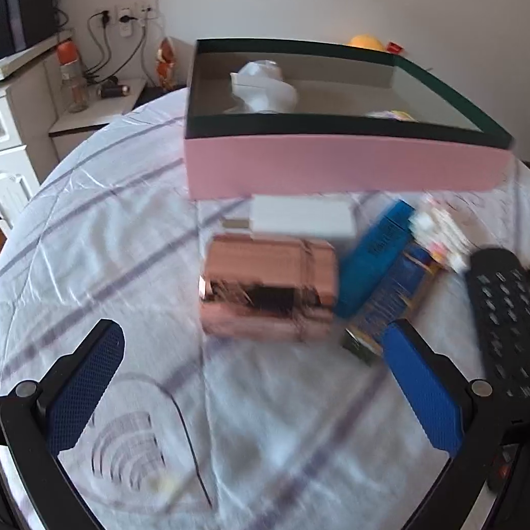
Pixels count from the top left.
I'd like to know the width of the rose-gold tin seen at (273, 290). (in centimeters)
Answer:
5.2 cm
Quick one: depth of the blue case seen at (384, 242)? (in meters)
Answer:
0.167 m
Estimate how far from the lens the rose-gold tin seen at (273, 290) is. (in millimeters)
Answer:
115 mm
